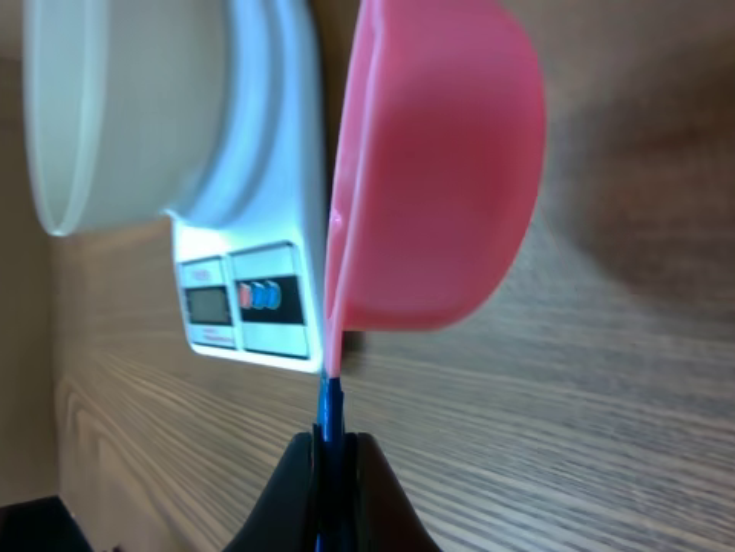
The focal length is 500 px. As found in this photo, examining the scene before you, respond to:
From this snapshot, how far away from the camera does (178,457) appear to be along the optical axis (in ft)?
1.329

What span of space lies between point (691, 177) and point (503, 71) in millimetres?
80

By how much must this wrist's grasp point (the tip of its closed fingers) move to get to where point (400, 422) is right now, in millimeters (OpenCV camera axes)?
(20, 26, 114)

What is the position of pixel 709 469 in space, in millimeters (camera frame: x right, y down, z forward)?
(85, 49, 129)

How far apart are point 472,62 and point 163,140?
16.2cm

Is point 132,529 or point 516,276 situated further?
point 132,529

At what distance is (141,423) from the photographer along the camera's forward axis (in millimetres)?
478

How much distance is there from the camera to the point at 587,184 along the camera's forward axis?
0.489ft

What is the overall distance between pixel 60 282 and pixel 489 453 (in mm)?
818

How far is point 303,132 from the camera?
0.224 m

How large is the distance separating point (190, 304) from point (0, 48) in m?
0.807

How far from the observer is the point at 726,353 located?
12.6 centimetres

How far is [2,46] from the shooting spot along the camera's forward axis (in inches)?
31.28

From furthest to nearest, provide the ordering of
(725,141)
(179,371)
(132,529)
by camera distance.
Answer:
1. (132,529)
2. (179,371)
3. (725,141)

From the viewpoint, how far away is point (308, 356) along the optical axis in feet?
0.746

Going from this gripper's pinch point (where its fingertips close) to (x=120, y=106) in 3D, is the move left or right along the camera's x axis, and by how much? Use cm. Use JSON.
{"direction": "left", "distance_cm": 8.7}

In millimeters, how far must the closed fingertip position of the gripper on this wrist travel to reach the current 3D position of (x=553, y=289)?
94

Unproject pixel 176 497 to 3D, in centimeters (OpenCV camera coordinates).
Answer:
(-16.3, 18.9, 41.2)

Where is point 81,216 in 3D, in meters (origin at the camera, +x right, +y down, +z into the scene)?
(-0.125, -0.026, 0.208)

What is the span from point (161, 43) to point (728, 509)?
0.230 metres

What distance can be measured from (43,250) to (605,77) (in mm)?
976

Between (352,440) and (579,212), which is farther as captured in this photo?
(579,212)

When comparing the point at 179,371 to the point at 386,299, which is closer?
the point at 386,299

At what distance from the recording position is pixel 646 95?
0.136 m

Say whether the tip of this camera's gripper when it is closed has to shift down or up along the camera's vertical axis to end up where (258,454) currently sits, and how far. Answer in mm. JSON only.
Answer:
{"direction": "down", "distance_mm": 75}

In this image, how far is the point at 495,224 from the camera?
82 millimetres

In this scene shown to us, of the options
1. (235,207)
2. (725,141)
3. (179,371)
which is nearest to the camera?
(725,141)
